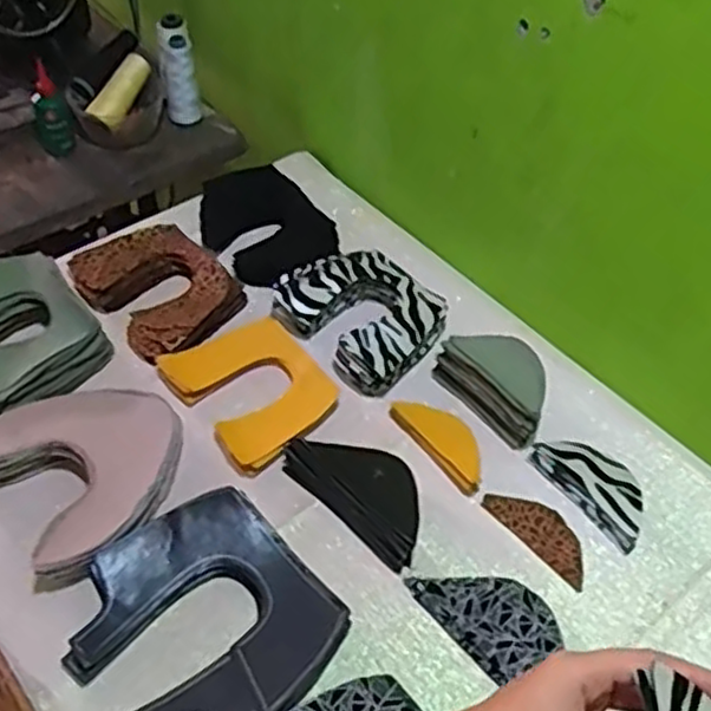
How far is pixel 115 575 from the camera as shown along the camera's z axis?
2.050ft

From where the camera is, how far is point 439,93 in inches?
32.90

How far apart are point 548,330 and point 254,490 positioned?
13.43 inches

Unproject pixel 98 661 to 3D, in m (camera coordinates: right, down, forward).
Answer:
(-0.195, 0.232, 0.592)

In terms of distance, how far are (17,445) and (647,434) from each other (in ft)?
1.948

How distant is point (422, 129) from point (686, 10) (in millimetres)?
332

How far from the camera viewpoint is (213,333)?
84.1 centimetres

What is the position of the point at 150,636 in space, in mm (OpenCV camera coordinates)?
(-165, 227, 633)

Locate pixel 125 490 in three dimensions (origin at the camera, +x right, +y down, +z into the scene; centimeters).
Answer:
(-19.3, 11.3, 66.0)

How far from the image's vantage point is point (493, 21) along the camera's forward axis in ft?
2.435

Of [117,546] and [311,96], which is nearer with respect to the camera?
[117,546]

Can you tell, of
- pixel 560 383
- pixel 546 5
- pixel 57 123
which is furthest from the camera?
pixel 57 123

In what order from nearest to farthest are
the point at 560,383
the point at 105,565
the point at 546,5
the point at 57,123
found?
the point at 105,565 < the point at 546,5 < the point at 560,383 < the point at 57,123

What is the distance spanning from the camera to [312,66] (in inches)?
40.30

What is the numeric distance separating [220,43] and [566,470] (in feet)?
2.627

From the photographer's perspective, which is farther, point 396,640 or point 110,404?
point 110,404

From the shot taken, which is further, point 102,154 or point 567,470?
point 102,154

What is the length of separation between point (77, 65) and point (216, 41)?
0.205 m

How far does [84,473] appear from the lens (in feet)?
2.303

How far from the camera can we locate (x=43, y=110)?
39.28 inches

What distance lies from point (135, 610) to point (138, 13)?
95.2cm

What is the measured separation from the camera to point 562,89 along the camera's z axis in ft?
2.343

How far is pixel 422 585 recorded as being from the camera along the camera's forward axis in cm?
65.8
